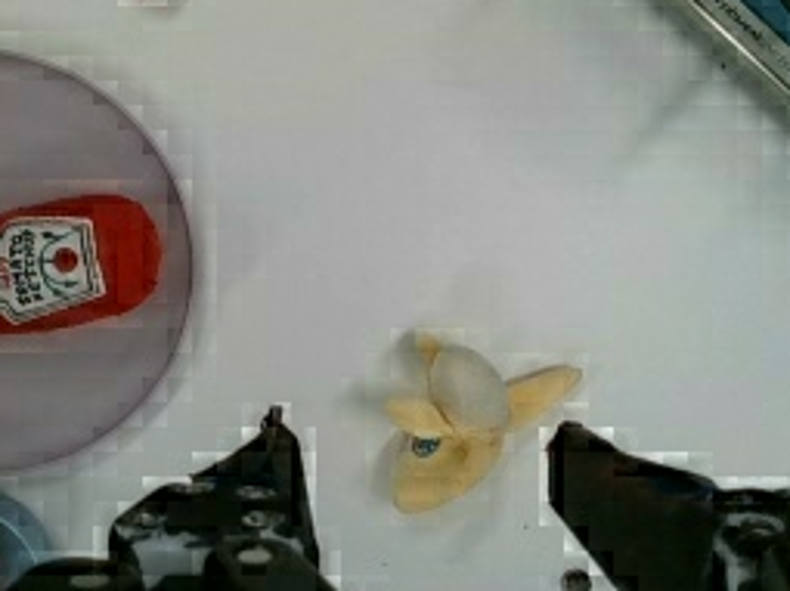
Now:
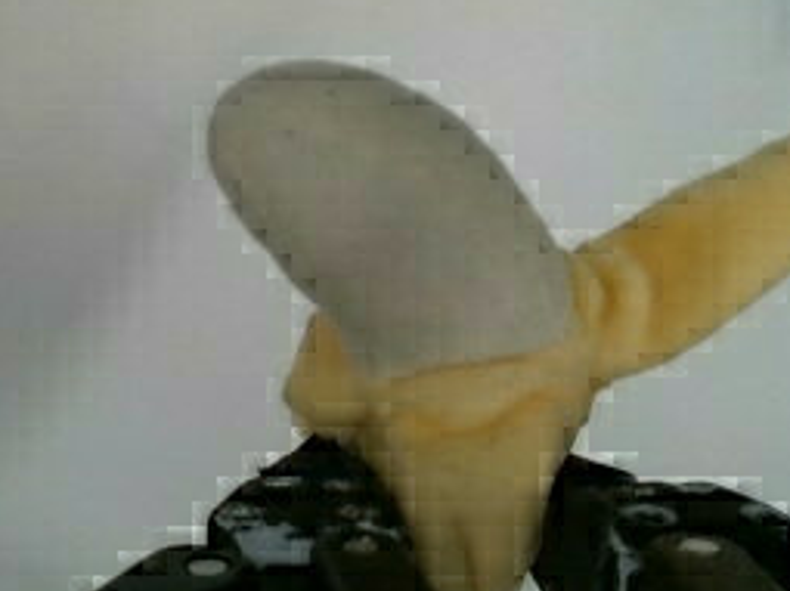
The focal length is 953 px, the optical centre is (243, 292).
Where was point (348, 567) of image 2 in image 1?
on the gripper
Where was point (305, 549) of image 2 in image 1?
on the gripper
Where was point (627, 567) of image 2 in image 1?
on the gripper
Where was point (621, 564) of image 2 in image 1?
on the gripper
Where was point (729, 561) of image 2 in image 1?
on the gripper
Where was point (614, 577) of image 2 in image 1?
on the gripper
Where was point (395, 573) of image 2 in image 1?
on the gripper
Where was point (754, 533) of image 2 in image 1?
on the gripper
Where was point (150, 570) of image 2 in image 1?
on the gripper
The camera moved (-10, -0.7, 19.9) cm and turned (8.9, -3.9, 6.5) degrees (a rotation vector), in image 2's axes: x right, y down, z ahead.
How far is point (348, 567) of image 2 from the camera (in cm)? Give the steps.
Same point in image 1: it moves with the camera, so can't triangulate
Depth ≈ 10.7 cm
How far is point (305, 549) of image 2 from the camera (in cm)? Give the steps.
Same point in image 1: it moves with the camera, so can't triangulate
Depth ≈ 11.6 cm
